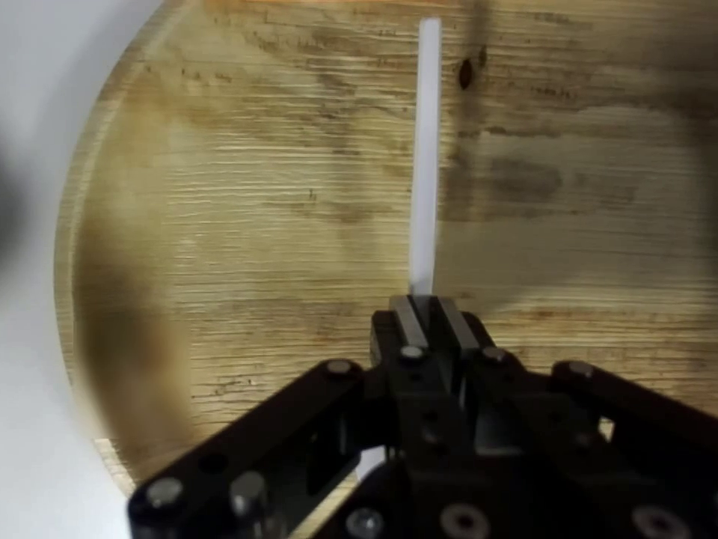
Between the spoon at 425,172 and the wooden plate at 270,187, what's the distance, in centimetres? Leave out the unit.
5.8
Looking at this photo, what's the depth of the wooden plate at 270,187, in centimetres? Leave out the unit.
18.7
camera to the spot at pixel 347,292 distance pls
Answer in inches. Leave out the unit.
7.3
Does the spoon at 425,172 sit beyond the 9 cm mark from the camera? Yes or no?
yes
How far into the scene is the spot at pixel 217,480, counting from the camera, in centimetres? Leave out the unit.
8.4
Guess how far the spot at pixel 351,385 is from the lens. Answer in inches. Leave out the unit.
4.5
